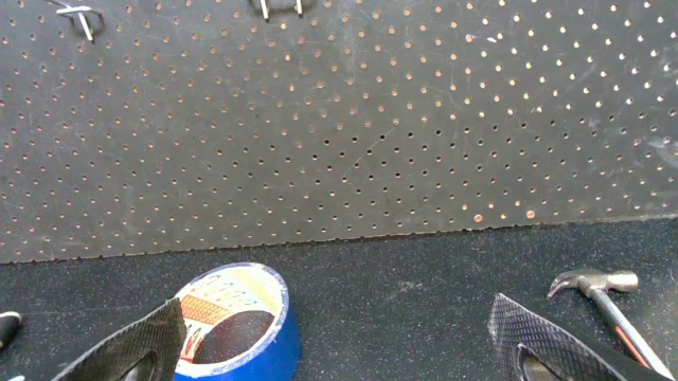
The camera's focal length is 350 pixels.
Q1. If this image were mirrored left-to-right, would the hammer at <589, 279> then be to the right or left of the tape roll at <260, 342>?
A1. Left

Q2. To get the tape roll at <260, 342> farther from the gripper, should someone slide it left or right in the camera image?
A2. Left

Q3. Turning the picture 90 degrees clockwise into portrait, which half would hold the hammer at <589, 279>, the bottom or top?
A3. Bottom

